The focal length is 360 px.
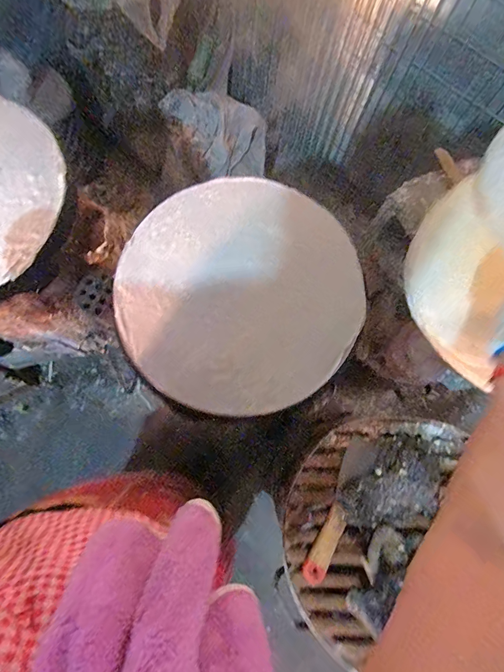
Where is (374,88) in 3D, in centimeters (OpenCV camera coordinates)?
(40.4, -81.8, 117.8)

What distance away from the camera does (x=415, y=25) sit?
3.215ft

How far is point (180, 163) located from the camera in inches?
53.79

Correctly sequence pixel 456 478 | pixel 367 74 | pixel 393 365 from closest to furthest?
pixel 456 478 < pixel 393 365 < pixel 367 74

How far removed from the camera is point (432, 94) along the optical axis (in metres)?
1.086

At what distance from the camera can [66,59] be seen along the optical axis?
1.262 metres

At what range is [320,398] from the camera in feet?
2.037

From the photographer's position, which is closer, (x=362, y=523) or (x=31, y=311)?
(x=362, y=523)

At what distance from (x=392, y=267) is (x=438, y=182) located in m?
0.180

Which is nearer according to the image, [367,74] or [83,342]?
[83,342]

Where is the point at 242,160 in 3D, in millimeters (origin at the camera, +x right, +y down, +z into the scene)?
(-38, -688, 1394)

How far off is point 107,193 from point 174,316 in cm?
135.1

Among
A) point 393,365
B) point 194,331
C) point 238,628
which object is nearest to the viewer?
point 238,628

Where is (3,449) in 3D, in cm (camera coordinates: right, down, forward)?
(-94.4, 43.3, 135.5)

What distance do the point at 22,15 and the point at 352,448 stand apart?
166.6cm

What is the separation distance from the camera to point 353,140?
134.7 cm

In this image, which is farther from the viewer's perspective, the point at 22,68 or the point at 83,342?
the point at 22,68

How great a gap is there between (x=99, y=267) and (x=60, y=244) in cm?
11.7

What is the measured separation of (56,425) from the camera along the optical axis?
1.399m

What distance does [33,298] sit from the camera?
0.627 meters

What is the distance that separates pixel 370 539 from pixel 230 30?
68.29 inches

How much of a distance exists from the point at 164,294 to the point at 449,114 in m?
1.105

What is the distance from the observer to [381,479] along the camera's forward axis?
0.560 m
